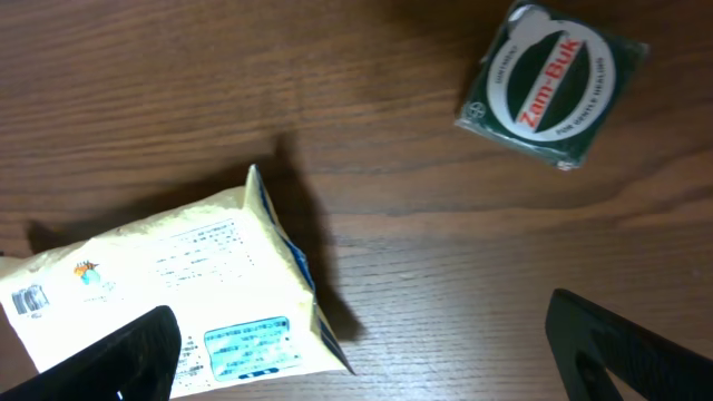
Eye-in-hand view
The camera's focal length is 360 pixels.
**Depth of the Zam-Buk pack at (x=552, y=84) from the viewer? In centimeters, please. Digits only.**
17.0

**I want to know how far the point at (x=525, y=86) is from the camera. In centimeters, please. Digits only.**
17.3

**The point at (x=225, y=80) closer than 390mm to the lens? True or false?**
True.

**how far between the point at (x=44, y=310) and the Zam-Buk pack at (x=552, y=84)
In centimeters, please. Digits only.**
31.5

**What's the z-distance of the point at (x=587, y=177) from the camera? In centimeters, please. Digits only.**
19.5

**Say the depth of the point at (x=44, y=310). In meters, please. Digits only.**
0.222

